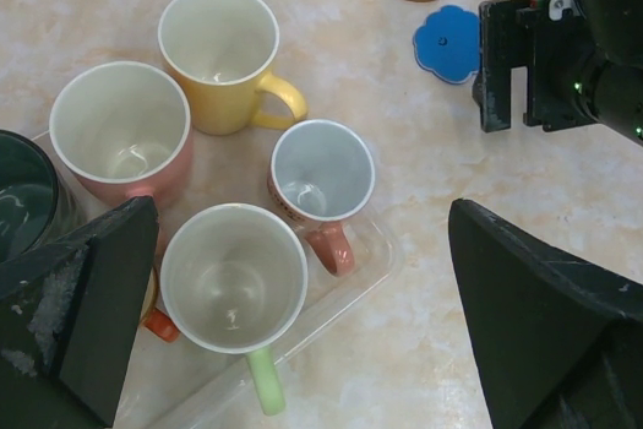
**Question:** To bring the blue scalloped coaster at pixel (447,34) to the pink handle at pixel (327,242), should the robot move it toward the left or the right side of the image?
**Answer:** left

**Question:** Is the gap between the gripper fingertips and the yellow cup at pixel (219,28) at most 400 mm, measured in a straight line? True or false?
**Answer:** True.

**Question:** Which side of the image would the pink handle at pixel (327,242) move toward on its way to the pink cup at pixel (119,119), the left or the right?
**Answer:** left

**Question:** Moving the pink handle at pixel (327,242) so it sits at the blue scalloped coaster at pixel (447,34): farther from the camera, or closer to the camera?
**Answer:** farther

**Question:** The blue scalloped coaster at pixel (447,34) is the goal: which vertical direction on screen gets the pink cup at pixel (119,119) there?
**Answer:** up

